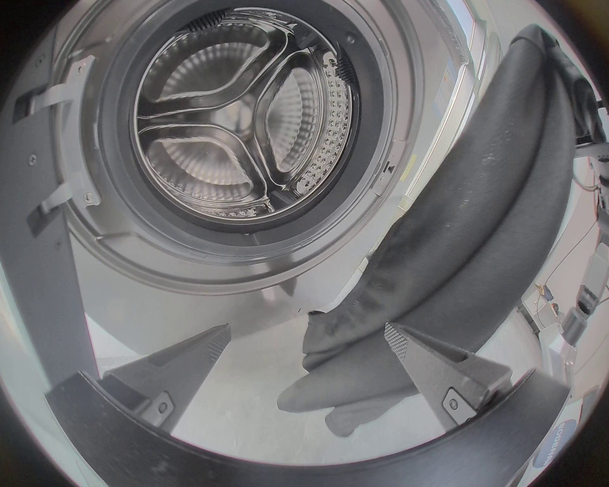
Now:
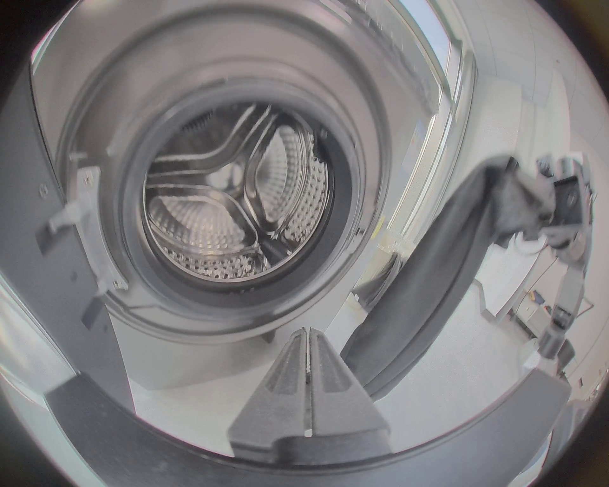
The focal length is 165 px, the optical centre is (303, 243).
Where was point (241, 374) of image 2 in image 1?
[243, 339]
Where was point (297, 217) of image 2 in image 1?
[311, 167]
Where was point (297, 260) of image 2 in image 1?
[313, 200]
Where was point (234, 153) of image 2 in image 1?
[245, 90]
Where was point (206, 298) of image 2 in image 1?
[200, 232]
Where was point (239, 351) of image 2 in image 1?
[240, 308]
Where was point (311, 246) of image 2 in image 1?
[330, 185]
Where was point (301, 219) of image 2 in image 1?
[316, 169]
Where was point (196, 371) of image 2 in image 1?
[190, 332]
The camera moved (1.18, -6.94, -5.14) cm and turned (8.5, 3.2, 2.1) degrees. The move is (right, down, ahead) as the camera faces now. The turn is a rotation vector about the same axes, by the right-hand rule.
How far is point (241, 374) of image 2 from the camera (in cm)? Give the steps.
Match in image 1: (243, 339)
Lens distortion: too large to triangulate
Depth ~ 39.3 cm
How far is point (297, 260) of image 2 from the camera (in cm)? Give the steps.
Match in image 1: (313, 200)
Lens distortion: small
Corrected for the turn = (313, 200) rotated by (-8.5, -3.2, -2.1) degrees = (303, 225)
Parallax in y = 225 - 260 = -35 px
Pixels from centre = 225 - 243 = -18 px
Depth = (focal length * move down - pixels from centre * move ahead) / parallax = (165 * (-6.94) - (-18) * (-5.14)) / (-35) = (-1145.1 - 92.52) / (-35) = -1237.62 / (-35) = 35.4 cm
